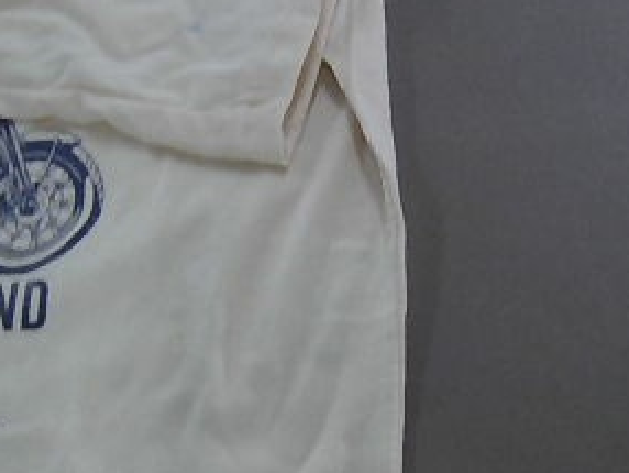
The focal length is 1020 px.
**Question:** How far off is point column 306, row 36 from whoever took this picture?
**Answer:** The camera is 349mm from point column 306, row 36.

**Question:** From where the camera sits, does point column 597, row 64 lie nearer than point column 78, row 9?
**Answer:** yes

**Question:** Let me know the depth of point column 572, row 300.
**Answer:** About 294mm.

